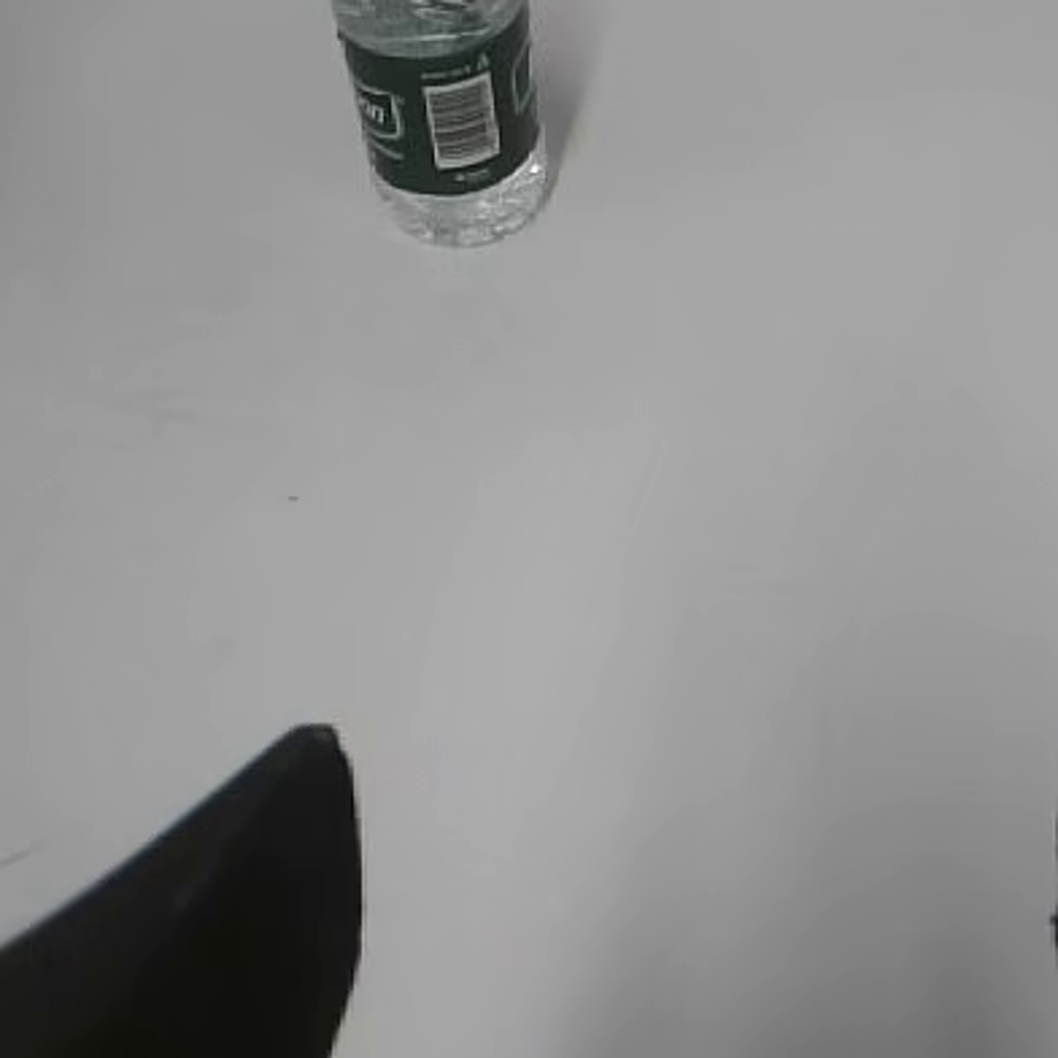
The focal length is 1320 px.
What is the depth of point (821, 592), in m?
0.383
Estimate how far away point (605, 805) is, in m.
0.344
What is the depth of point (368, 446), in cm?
40.9
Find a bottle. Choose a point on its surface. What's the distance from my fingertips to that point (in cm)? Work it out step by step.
Where the fingertips would meet: pixel (714, 808), depth ≈ 12.1 cm
Bottle: pixel (438, 82), depth ≈ 39.9 cm
Ahead = object depth − fingertip depth = 39.9 − 12.1 = 27.8 cm
Right of the fingertips ≈ -8.5 cm
Down from the fingertips ≈ -16.0 cm
Straight-line distance = √(ahead² + right² + down²) = √(27.8² + (-8.5)² + (-16.0)²) = 33.2 cm
